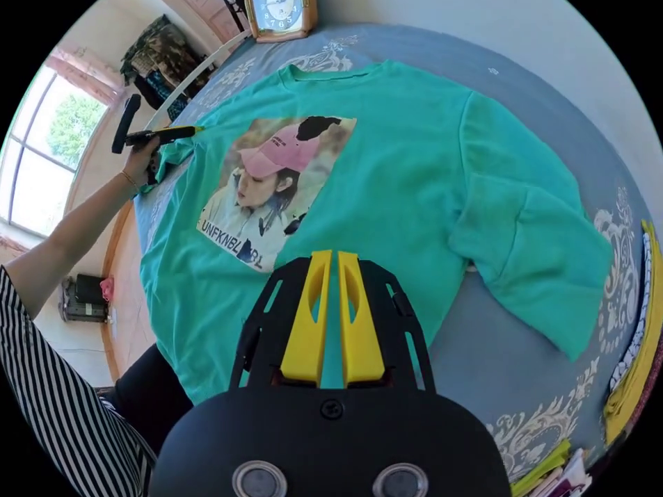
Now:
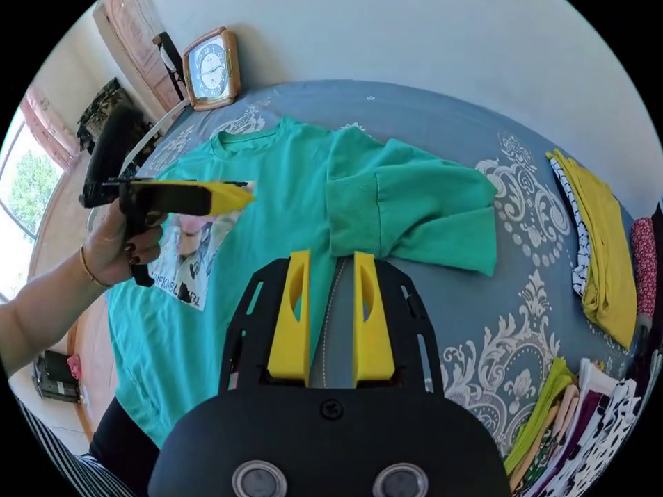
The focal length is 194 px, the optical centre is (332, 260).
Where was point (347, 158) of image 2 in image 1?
[476, 148]
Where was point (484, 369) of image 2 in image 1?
[518, 436]
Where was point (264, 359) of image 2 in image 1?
on the gripper
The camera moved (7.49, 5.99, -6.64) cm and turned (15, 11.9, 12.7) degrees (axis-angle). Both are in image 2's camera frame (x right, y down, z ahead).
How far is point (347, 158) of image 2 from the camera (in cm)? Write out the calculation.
Same point in image 1: (476, 148)
Lens distortion: too large to triangulate
Estimated depth ≈ 29.3 cm
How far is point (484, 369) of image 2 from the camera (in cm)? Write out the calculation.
Same point in image 1: (518, 436)
Lens distortion: too large to triangulate
Estimated depth ≈ 16.0 cm
